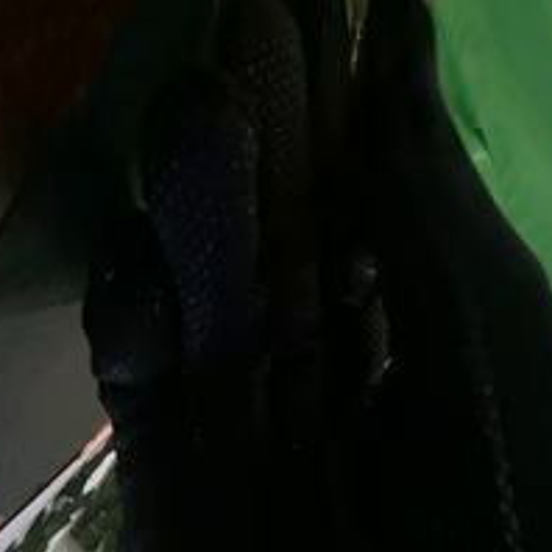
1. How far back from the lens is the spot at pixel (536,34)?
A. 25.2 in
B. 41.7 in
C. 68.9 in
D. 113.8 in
B
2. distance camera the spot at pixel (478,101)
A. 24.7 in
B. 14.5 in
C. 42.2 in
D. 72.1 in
C
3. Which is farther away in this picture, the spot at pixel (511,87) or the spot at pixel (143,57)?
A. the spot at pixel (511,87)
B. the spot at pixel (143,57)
A
